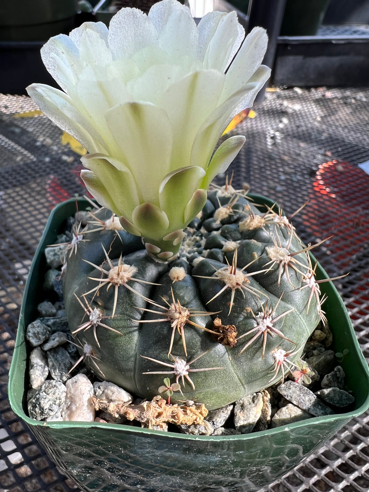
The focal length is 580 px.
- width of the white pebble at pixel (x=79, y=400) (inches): 0.3
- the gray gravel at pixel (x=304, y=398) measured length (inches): 0.7
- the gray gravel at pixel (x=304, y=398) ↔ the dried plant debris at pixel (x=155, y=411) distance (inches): 1.8
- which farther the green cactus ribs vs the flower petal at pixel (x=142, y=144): green cactus ribs
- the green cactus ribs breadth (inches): 2.7
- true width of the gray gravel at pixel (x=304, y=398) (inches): 0.2
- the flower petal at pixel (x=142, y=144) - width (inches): 0.4
